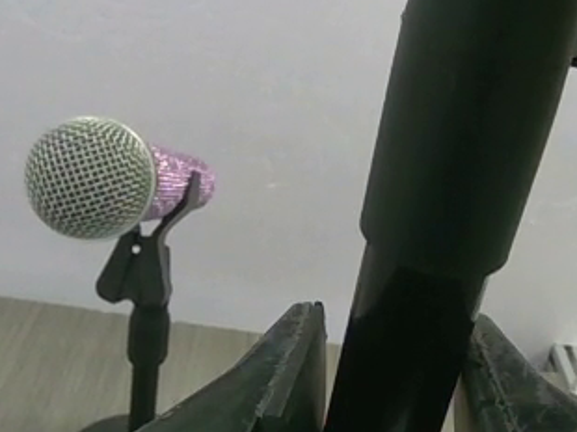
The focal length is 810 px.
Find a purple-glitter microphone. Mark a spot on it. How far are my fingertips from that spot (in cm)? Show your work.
Where the fingertips would meet: pixel (384, 325), depth ~ 14.9 cm
Purple-glitter microphone: pixel (105, 181), depth ~ 31.4 cm
Forward = object depth - fingertip depth = 31.4 - 14.9 = 16.5 cm
Right of the fingertips ~ -11.2 cm
Down from the fingertips ~ -3.6 cm
Total distance = sqrt(forward**2 + right**2 + down**2) = sqrt(16.5**2 + (-11.2)**2 + (-3.6)**2) = 20.3 cm
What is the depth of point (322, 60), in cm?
64.5
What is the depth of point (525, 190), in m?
0.103
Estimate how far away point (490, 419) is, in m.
0.088
